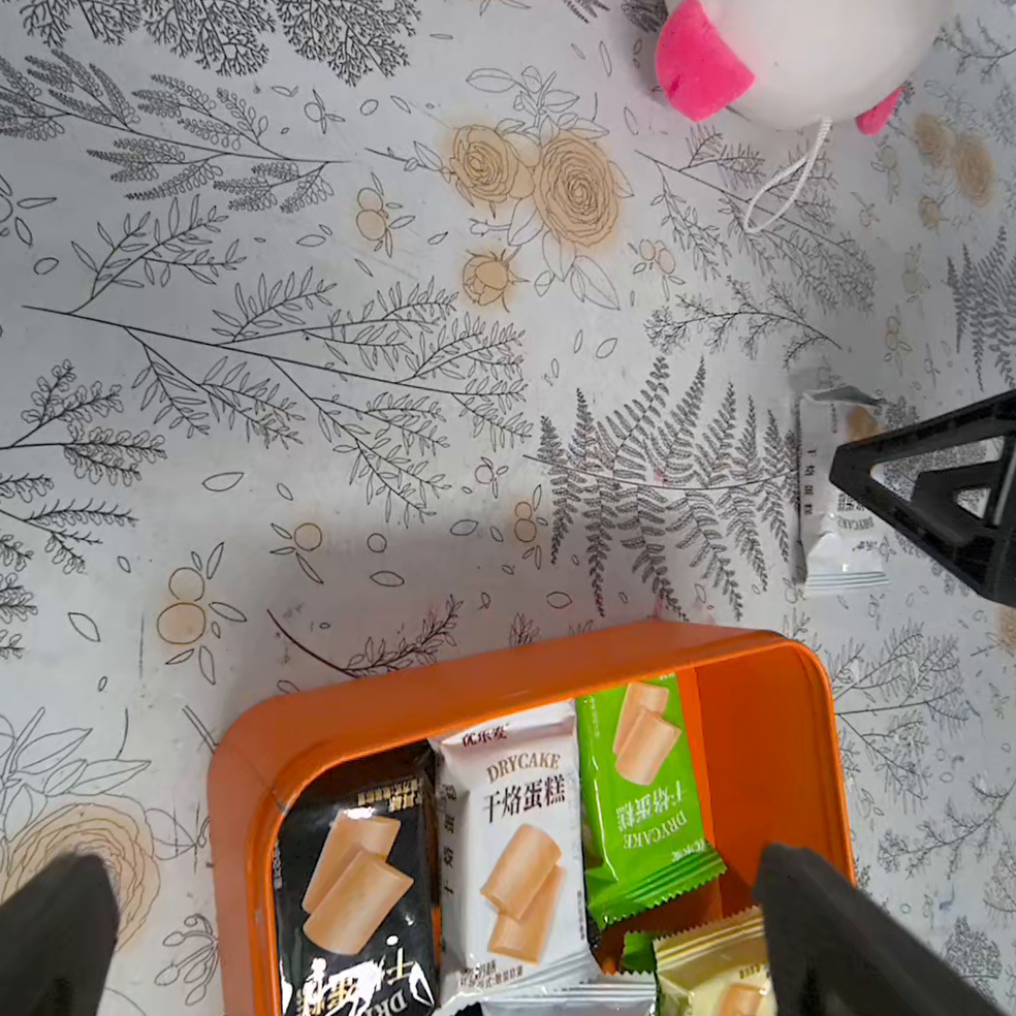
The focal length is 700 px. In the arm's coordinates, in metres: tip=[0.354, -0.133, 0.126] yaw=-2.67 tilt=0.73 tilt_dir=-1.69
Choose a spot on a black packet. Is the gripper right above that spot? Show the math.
Black packet: at (356, 1001)
Going straight down, the gripper lands at: (296, 773)
Error right in the image ≈ 0.023 m
Error up in the image ≈ -0.059 m
Image right, in the arm's axes = (cos(yaw), sin(yaw)) = (cos(-2.67), sin(-2.67)) = (-0.891, -0.454)
Image up, in the arm's axes = (-sin(yaw), cos(yaw)) = (0.454, -0.891)
Move = error right × image right + error up × image up = 0.023 × (-0.891, -0.454) + (-0.059) × (0.454, -0.891) = (-0.047, 0.042) m
Goal = tip + move = (0.354, -0.133) + (-0.047, 0.042) = (0.307, -0.091) m
Distance to move = √((-0.047)² + 0.042²) = 0.063 m
Lined up (within 0.02 m)? 0.063 ≥ 0.02, so no
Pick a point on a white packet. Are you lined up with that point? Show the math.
White packet: at (507, 785)
Going straight down, the gripper lands at: (296, 773)
Error right in the image ≈ 0.066 m
Error up in the image ≈ -0.016 m
Image right, in the arm's axes = (cos(yaw), sin(yaw)) = (cos(-2.67), sin(-2.67)) = (-0.891, -0.454)
Image up, in the arm's axes = (-sin(yaw), cos(yaw)) = (0.454, -0.891)
Move = error right × image right + error up × image up = 0.066 × (-0.891, -0.454) + (-0.016) × (0.454, -0.891) = (-0.066, -0.016) m
Goal = tip + move = (0.354, -0.133) + (-0.066, -0.016) = (0.288, -0.149) m
Distance to move = √((-0.066)² + (-0.016)²) = 0.068 m
Lined up (within 0.02 m)? 0.068 ≥ 0.02, so no
